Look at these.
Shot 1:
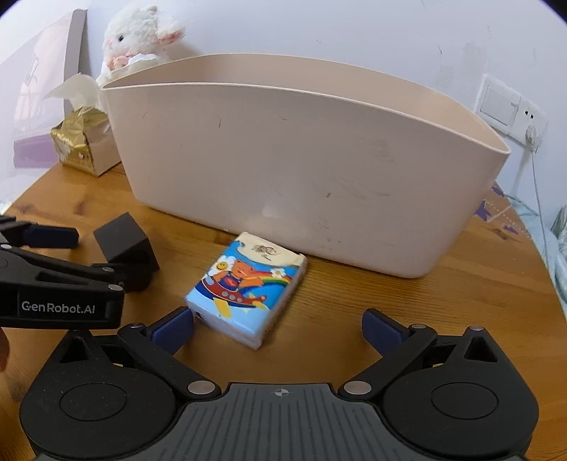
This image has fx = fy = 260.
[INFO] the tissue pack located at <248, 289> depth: 147 millimeters
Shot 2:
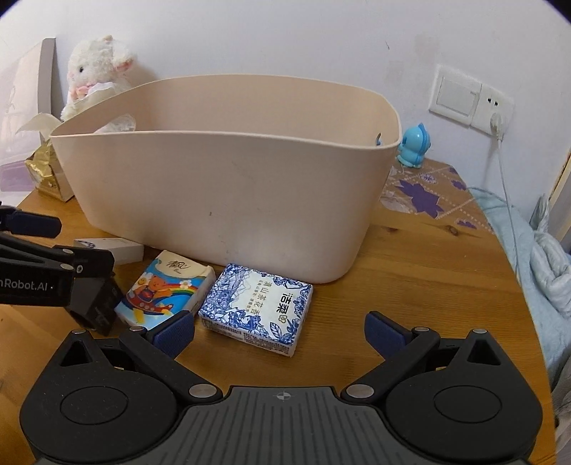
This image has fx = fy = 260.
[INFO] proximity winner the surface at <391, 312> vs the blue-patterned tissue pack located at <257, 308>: the blue-patterned tissue pack located at <257, 308>
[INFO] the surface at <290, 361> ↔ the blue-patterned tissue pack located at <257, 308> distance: 41 millimeters
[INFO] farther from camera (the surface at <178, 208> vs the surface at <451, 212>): the surface at <451, 212>
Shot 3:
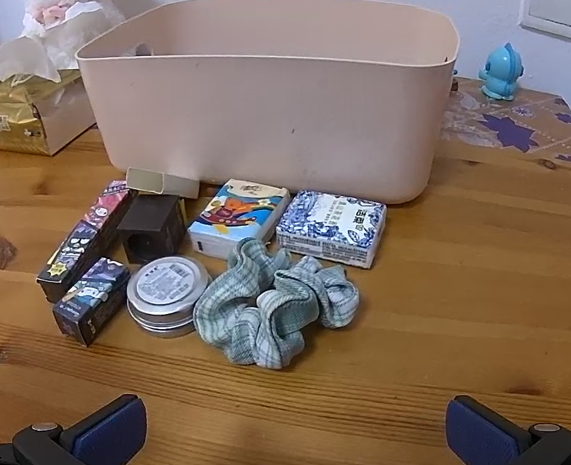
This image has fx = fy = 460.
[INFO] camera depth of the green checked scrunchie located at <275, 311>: 225 millimeters
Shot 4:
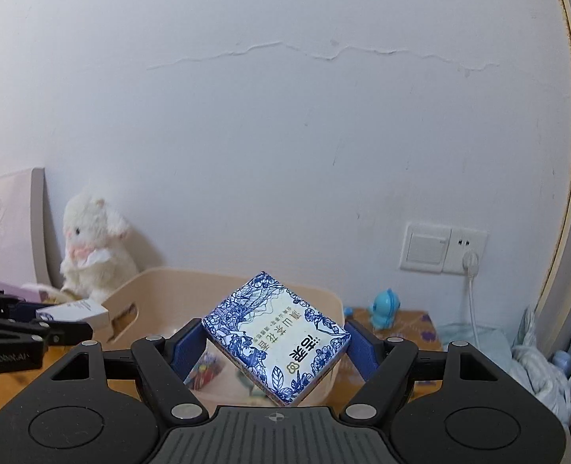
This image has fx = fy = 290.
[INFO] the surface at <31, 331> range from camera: 122 millimeters
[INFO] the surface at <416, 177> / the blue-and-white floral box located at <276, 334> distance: 425 millimeters
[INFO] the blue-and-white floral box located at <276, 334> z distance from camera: 124 millimeters
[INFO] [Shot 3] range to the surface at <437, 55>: 411 millimeters
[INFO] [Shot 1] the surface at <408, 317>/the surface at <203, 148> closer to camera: the surface at <203, 148>
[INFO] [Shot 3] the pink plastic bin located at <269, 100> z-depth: 302 millimeters
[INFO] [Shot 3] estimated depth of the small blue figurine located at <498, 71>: 504 millimeters
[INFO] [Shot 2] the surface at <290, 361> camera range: 162 millimeters
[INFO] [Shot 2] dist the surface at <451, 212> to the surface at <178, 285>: 324 millimeters
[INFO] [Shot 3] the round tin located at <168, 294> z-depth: 265 millimeters
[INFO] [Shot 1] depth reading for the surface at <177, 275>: 176 millimeters
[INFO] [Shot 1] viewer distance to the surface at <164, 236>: 202 millimeters
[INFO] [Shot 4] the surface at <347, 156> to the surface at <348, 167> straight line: 20 millimeters
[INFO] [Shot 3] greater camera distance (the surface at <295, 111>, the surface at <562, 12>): the surface at <562, 12>
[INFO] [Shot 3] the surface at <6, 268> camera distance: 323 millimeters
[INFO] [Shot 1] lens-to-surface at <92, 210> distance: 221 millimeters
